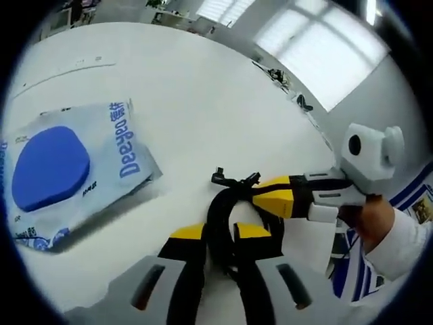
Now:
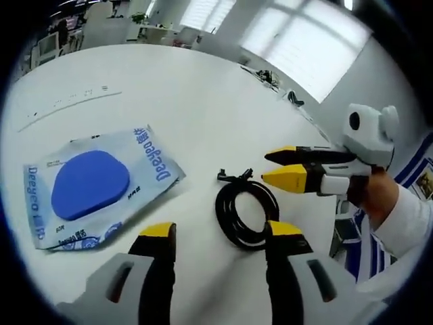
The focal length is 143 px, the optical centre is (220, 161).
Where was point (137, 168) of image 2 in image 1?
[101, 155]
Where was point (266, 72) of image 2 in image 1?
[278, 71]
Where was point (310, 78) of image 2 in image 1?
[321, 85]
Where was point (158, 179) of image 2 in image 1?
[122, 175]
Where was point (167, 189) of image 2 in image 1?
[133, 191]
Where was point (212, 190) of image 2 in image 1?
[201, 196]
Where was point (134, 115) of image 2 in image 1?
[120, 89]
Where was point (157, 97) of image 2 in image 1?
[153, 73]
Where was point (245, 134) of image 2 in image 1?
[252, 129]
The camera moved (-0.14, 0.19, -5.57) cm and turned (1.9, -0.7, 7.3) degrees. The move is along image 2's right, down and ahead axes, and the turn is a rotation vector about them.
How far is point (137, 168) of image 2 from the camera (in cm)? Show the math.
Match in image 1: (101, 155)
Lens distortion: too large to triangulate
Depth by eye ~ 14.1 cm
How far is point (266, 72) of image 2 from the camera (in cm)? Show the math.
Match in image 1: (278, 71)
Lens distortion: too large to triangulate
Depth by eye ~ 113.0 cm
